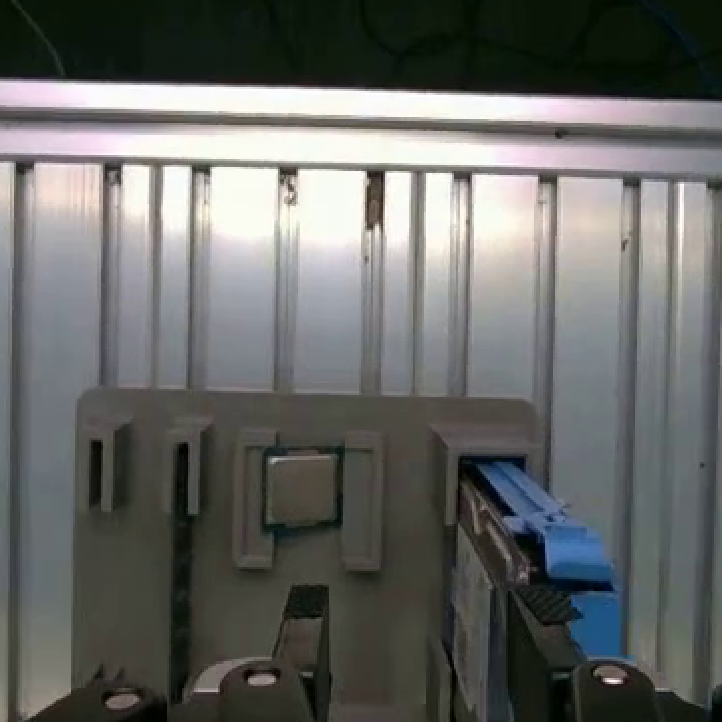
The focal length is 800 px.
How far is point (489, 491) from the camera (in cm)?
30.0
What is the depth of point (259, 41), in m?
1.189
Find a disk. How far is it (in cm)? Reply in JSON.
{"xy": [535, 549], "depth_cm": 22.6}
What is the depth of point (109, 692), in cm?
10.8
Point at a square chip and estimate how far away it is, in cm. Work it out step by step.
Position in the image: (301, 491)
Edge pixels: (301, 450), (301, 527)
Size in pixels = 527 - 450 = 77 px
Physical size ~ 3.4 cm
Distance from the camera = focal length * physical size / size in pixels = 800 * 3.4 / 77 = 35.3 cm
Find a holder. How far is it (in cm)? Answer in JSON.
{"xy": [134, 616], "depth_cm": 35.8}
